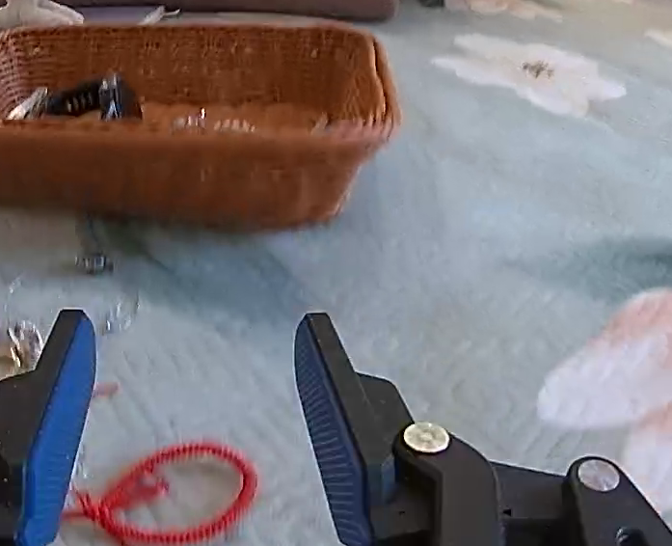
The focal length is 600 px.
Prompt: Tell me how far into the scene the brown wicker basket @ (x=143, y=170) sits, measured from the camera. (Unit: inches) Tell me briefly.
Response: 10.4 inches from the camera.

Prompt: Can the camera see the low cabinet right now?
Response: No

